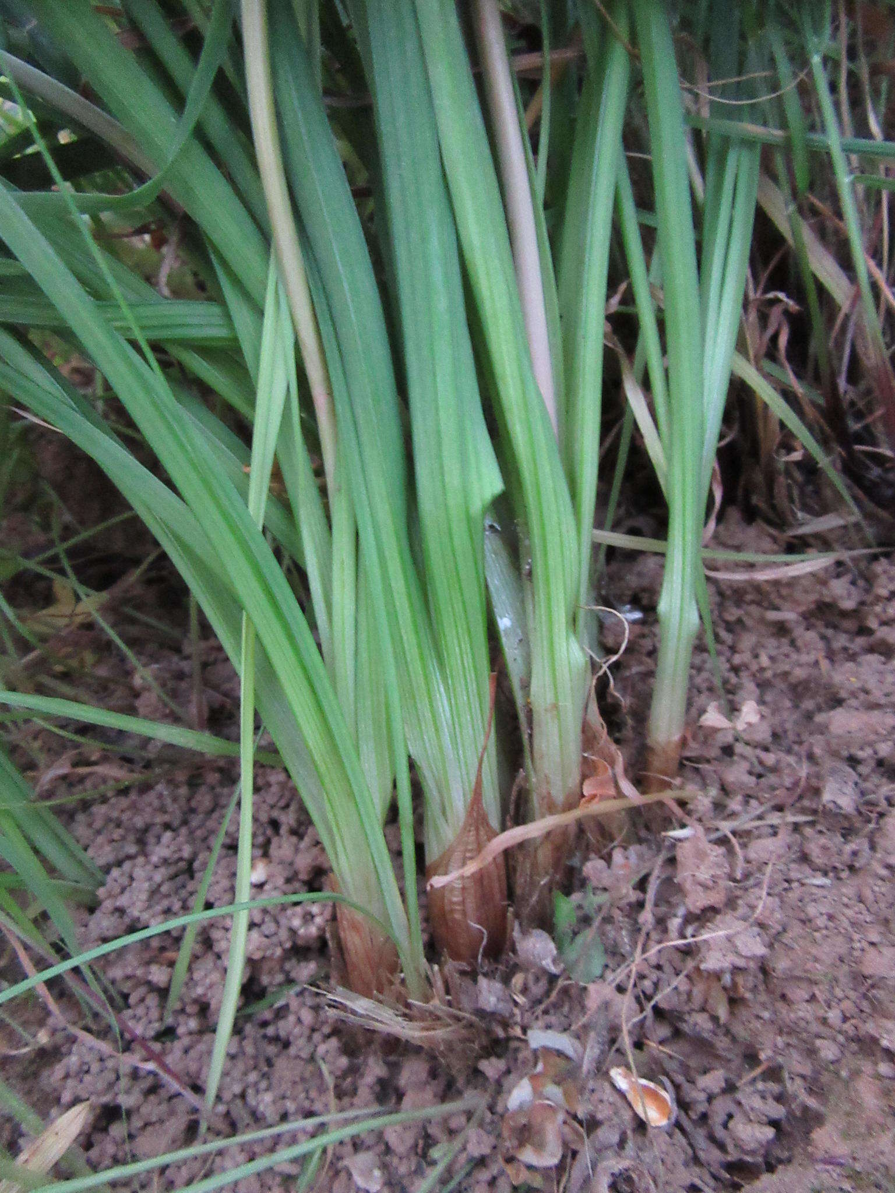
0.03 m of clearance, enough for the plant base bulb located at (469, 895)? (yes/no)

Yes.

